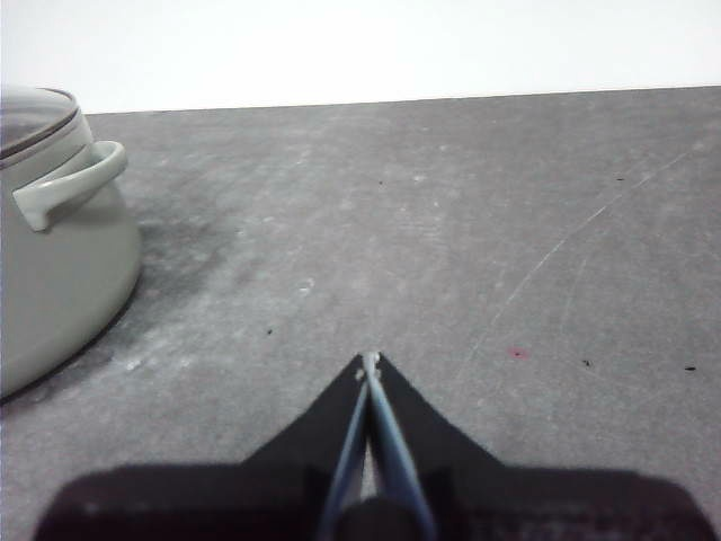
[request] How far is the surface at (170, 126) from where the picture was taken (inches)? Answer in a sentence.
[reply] The depth of the surface at (170, 126) is 30.0 in.
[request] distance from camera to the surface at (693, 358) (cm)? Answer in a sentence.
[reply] Looking through the camera, the surface at (693, 358) is about 28.1 cm away.
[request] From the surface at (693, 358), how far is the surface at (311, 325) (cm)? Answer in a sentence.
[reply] The surface at (693, 358) and the surface at (311, 325) sit about 22.6 cm from each other.
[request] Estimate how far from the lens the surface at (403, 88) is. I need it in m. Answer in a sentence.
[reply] Seen from the camera, the surface at (403, 88) lies at a depth of 0.755 m.
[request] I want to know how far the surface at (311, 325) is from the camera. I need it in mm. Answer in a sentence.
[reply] From the viewpoint of this photo, the surface at (311, 325) is 341 mm away.
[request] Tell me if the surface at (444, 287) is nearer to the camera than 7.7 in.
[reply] nope
